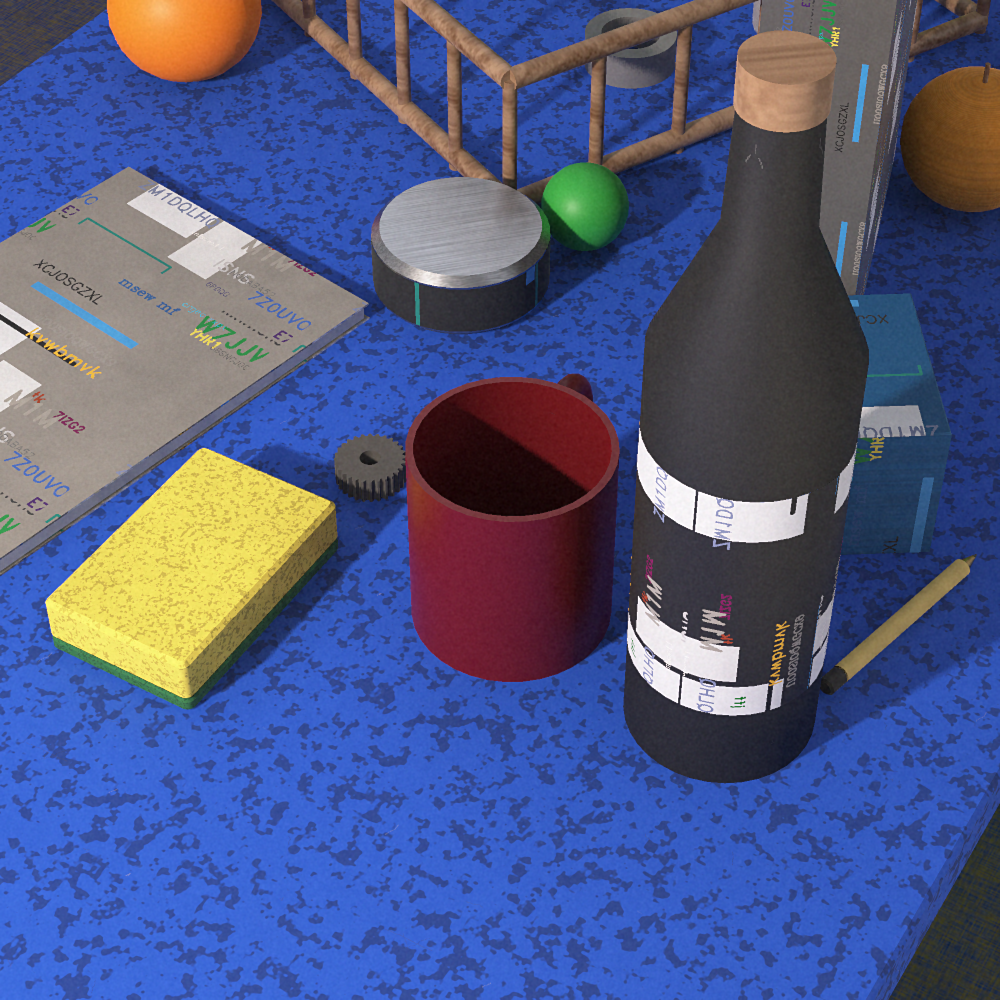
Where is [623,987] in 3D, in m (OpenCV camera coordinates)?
(0.044, 0.173, 0.794)

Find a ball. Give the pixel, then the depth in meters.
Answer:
(585,206), 1.070 meters

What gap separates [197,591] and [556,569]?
148mm

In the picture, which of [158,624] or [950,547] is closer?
[158,624]

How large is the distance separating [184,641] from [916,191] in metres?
0.47

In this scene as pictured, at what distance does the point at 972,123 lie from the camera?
1.08 m

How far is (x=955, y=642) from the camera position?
0.91 metres

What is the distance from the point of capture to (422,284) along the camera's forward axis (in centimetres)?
103.3

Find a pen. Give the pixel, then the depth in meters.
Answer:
(895, 625), 0.910 meters

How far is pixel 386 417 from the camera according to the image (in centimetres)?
101.2

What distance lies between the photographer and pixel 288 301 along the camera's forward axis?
1.06 meters

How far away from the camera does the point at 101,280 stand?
106.8 cm

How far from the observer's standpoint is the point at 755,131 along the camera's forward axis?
0.69 metres

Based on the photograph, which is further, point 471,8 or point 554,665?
point 471,8

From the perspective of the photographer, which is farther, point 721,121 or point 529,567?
point 721,121

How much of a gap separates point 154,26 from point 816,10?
0.41 m

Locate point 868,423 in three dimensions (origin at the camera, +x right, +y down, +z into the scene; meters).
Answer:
(0.149, -0.031, 0.907)

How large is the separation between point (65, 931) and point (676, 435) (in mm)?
287

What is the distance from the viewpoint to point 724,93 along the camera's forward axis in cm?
119.9
